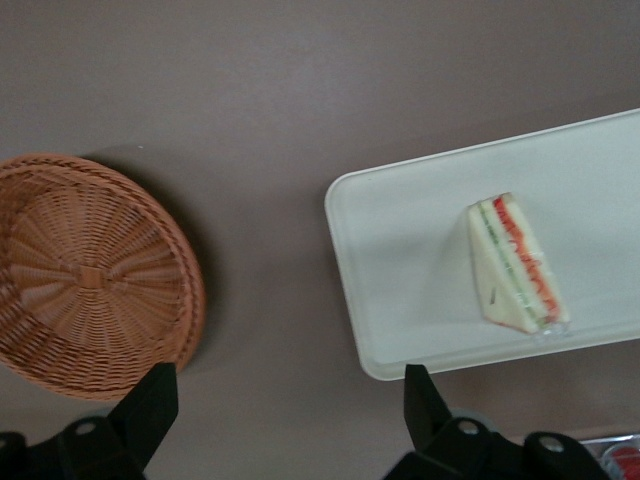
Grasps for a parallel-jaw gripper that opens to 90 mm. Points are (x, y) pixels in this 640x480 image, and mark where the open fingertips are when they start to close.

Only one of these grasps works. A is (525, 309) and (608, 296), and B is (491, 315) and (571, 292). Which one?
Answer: B

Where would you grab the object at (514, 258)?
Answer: [[492, 328], [574, 304]]

